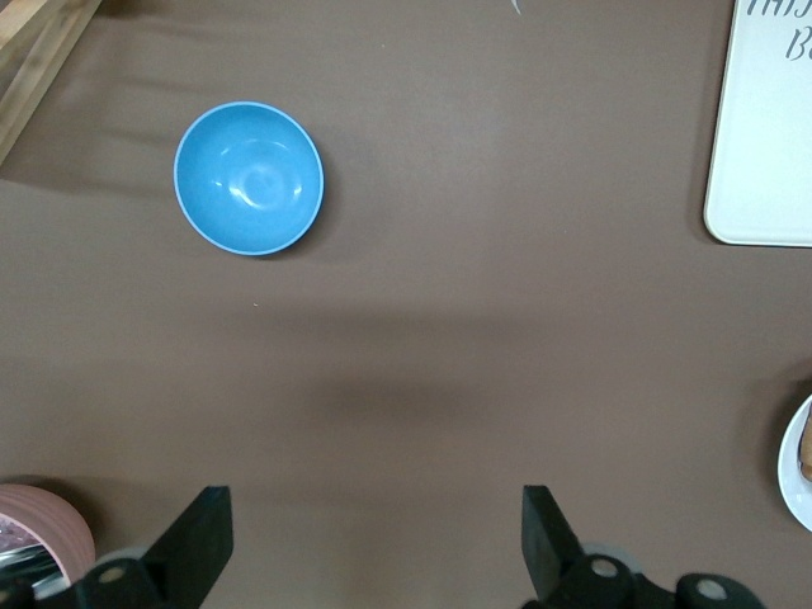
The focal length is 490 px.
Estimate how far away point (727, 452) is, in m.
0.553
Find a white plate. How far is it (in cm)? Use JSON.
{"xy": [793, 478], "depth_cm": 53.4}
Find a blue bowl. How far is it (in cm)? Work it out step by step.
Pixel: (249, 174)
Endpoints: (248, 102), (248, 254)
Apparent size = 254 - 102 = 152 px
Actual size ~ 13.6 cm
Depth = focal length * actual size / apparent size = 490 * 13.6 / 152 = 43.8 cm
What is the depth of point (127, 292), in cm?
51.1
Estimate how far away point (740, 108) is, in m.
0.481
